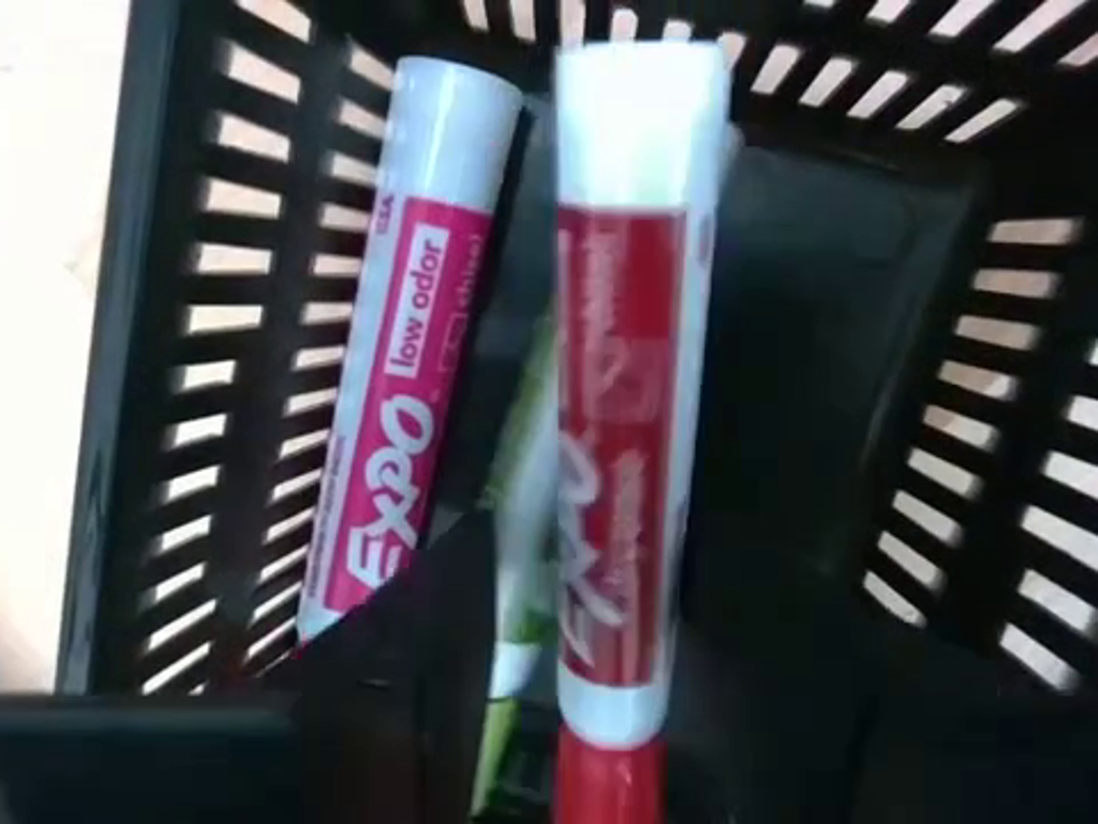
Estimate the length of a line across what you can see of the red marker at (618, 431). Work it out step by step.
True size ≈ 1.6 cm
Edges: (558, 431), (693, 431)
Size in pixels = 693 - 558 = 135 px
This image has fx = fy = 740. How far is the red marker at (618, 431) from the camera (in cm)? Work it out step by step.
Depth = focal length · true size / size in pixels = 740 · 1.6 / 135 = 8.8 cm
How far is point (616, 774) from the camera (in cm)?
10.0
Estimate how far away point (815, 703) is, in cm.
6.8
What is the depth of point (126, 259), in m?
0.073
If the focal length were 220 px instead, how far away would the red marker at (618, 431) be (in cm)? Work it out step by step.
Depth = focal length · true size / size in pixels = 220 · 1.6 / 135 = 2.6 cm
